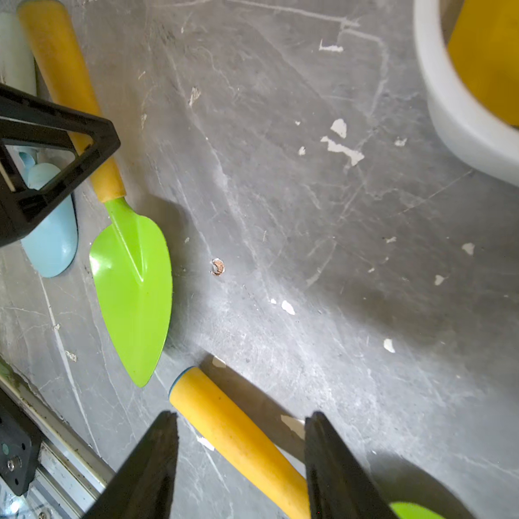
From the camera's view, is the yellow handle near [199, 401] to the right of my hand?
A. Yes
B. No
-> B
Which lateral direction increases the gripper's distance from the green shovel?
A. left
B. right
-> B
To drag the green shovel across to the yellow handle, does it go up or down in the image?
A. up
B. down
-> B
